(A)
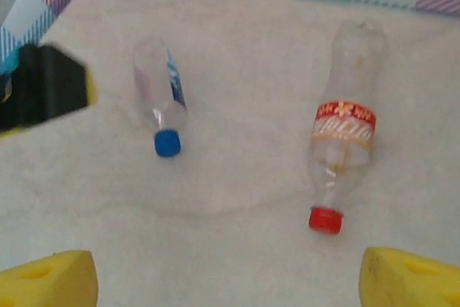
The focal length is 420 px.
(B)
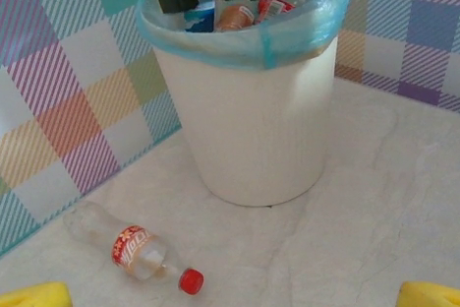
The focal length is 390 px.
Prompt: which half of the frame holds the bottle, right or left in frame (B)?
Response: left

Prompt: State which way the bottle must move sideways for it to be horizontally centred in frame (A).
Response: left

